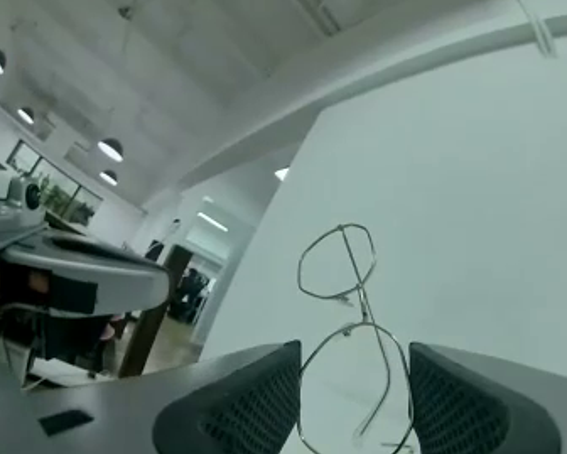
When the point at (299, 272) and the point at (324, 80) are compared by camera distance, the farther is the point at (324, 80).
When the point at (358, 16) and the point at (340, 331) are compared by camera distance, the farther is the point at (358, 16).
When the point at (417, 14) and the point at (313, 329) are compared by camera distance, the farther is the point at (417, 14).
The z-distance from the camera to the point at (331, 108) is 116 cm.
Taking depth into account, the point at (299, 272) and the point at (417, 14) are 147 cm apart.
